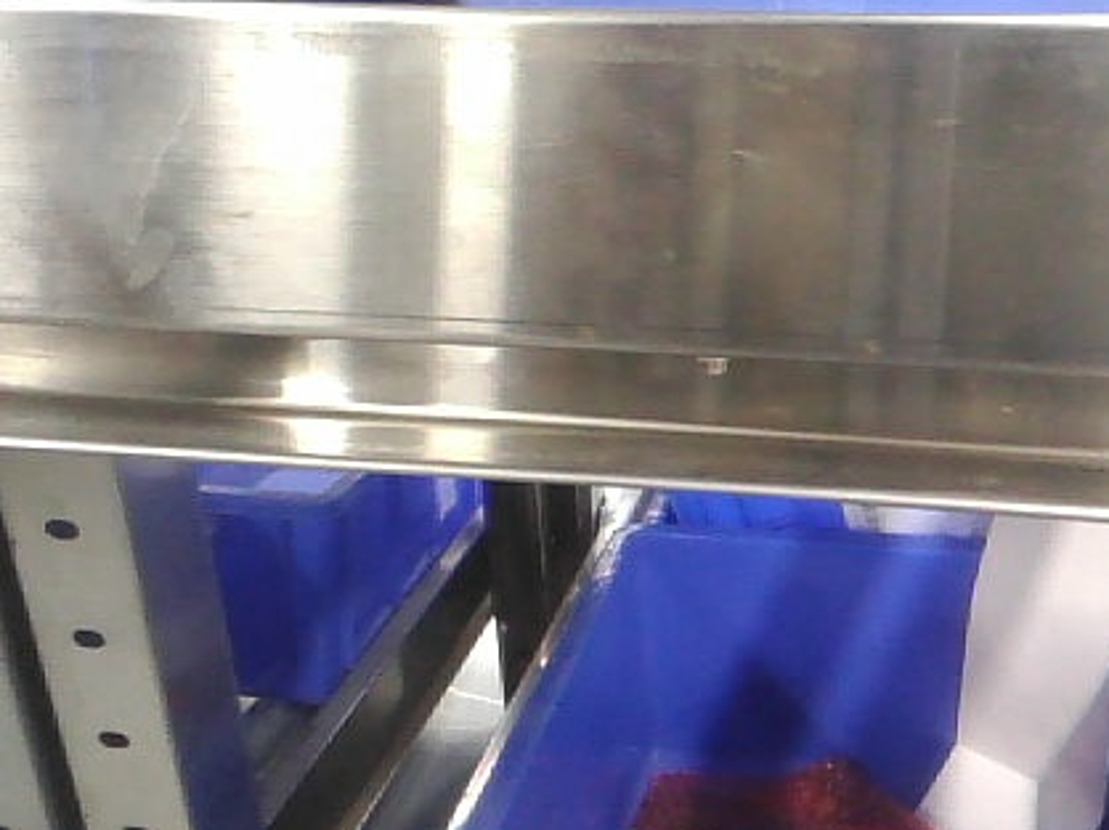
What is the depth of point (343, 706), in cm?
97.1
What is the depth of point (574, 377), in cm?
30.6
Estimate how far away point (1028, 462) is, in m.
0.293
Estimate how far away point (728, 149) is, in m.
0.256
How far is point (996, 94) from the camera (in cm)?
24.5
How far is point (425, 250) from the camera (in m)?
0.269
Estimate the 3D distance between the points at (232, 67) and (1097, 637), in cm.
67.6
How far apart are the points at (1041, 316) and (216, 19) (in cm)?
17.5
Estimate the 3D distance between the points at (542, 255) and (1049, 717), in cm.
67.2
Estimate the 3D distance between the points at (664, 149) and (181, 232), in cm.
10.6
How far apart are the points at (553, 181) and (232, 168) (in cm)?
6.8
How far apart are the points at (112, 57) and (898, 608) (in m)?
0.698
